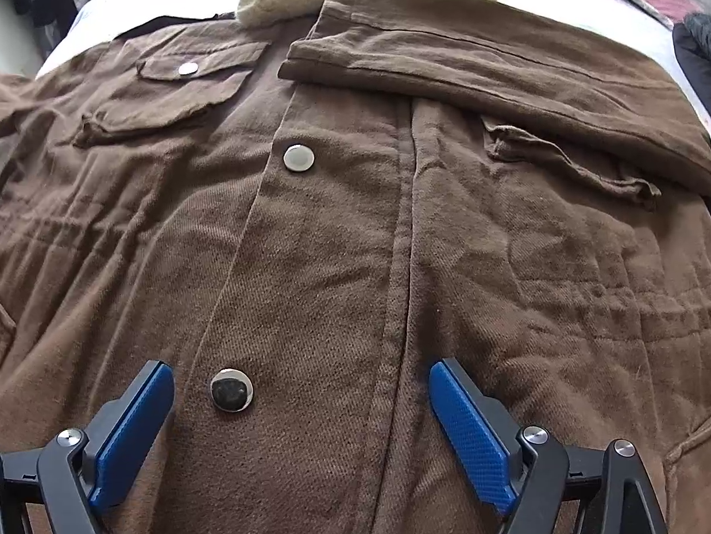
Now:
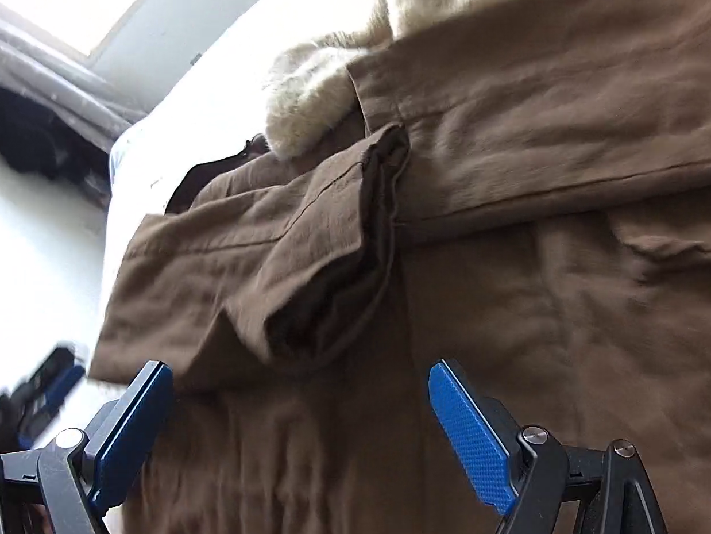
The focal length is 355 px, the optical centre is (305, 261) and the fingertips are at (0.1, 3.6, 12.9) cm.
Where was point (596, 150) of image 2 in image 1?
[491, 82]
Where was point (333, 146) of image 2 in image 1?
[285, 28]
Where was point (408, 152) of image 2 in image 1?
[342, 34]
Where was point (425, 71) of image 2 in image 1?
[388, 6]
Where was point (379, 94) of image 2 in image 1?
[342, 2]
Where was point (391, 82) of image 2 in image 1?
[357, 1]
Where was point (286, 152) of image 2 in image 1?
[245, 17]
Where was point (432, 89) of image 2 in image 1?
[385, 17]
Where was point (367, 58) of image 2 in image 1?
out of view
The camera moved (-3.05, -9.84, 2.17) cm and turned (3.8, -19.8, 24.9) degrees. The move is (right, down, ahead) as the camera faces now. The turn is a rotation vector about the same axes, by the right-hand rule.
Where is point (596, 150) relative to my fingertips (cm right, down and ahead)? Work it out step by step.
In image 1: (491, 82)
Lens distortion: too large to triangulate
Depth ≈ 12.7 cm
Right of the camera ≈ 14.8 cm
Down from the camera ≈ -5.6 cm
From the fingertips = (right, down, depth) − fingertips = (14.8, -5.6, 12.7) − (0.1, 3.6, 12.9) = (14.7, -9.2, -0.2) cm
Between the fingers? no
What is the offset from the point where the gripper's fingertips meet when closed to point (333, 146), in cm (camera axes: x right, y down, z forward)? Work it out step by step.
In image 1: (285, 28)
Lens distortion: too large to triangulate
Depth ≈ 27.5 cm
Right of the camera ≈ 2.3 cm
Down from the camera ≈ -9.2 cm
From the fingertips = (right, down, depth) − fingertips = (2.3, -9.2, 27.5) − (0.1, 3.6, 12.9) = (2.2, -12.8, 14.6) cm
Between the fingers? no
